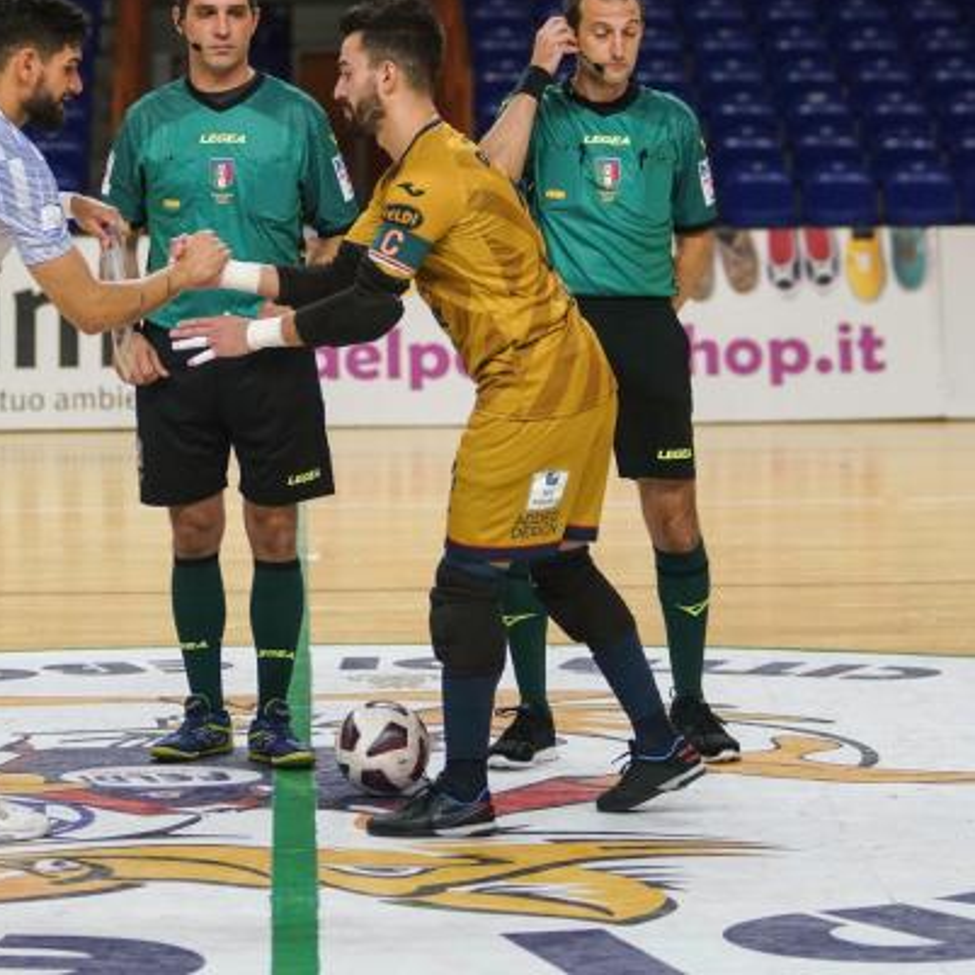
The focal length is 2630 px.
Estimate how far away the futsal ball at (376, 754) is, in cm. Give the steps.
Endpoints: (382, 700), (382, 796)
Actual size ≈ 24.8 cm
Apparent size = 796 - 700 = 96 px
Depth = focal length · actual size / apparent size = 2630 · 24.8 / 96 = 679.4 cm
